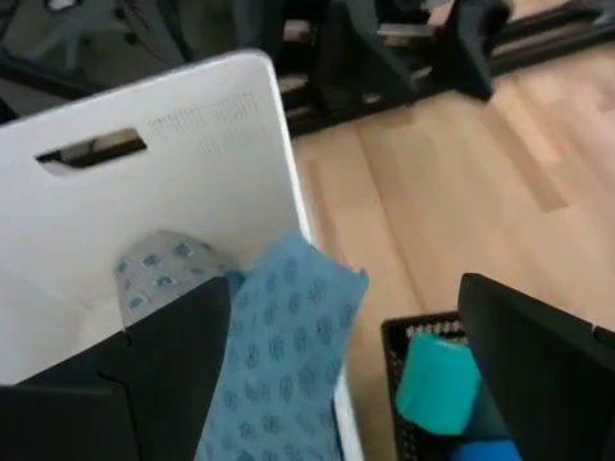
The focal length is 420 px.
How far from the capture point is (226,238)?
0.39 metres

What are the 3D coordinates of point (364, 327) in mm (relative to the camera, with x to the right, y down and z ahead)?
(51, 87, 375)

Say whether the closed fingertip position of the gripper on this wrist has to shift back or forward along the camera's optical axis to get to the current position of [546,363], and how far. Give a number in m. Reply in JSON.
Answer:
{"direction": "back", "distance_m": 0.036}

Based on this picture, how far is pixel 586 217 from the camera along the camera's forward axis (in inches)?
14.97

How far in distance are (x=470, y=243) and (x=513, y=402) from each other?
331 millimetres

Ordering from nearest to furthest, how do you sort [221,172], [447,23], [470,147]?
1. [447,23]
2. [221,172]
3. [470,147]

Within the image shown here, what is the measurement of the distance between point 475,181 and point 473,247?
0.08 metres

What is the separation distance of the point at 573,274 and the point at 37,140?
0.43 metres

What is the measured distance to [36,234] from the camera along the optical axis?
1.173 ft

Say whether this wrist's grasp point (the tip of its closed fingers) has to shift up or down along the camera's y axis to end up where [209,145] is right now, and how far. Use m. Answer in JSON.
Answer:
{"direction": "up", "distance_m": 0.081}

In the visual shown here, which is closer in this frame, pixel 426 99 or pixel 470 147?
pixel 470 147

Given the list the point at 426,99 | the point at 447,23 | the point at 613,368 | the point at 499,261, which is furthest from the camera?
the point at 426,99

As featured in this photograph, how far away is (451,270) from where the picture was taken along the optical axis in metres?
0.38

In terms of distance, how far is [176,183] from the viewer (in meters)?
0.33

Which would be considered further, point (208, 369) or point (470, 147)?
point (470, 147)

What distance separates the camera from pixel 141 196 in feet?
1.12

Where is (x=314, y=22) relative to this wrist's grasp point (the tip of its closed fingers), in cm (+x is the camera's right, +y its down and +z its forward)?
(-0.8, -15.5, 16.4)

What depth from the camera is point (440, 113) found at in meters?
0.50

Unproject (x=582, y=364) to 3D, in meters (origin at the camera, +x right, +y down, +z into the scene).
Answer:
(0.043, 0.021, 0.064)

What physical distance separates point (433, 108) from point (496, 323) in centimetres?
46.5

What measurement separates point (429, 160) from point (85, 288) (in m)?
0.39

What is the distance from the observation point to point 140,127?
29.4 cm

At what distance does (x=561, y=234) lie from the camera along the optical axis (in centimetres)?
37.7

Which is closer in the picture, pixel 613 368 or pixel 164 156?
pixel 613 368

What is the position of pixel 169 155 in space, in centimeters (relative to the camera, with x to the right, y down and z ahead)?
(-10.2, -5.6, 31.3)

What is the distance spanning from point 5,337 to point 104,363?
15.02 inches

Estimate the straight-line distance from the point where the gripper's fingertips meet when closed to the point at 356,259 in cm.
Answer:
30.8
